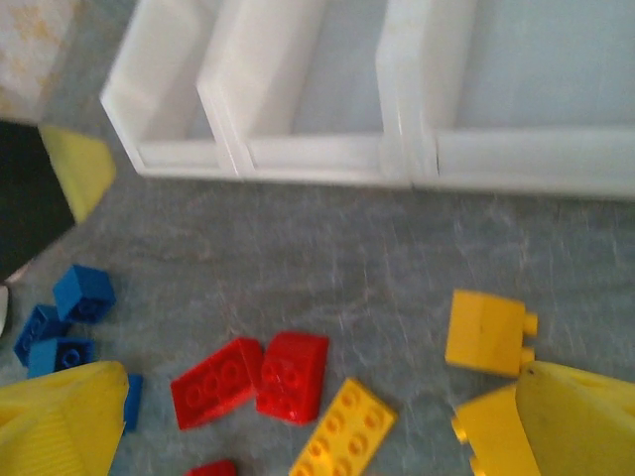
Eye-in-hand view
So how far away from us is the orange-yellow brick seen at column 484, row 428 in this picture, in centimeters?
15.5
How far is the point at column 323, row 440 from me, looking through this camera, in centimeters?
20.7
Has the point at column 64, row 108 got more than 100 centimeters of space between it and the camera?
no
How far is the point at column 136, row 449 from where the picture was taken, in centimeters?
28.3
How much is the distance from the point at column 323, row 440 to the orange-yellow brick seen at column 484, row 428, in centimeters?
8.9
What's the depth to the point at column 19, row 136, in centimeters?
12.5
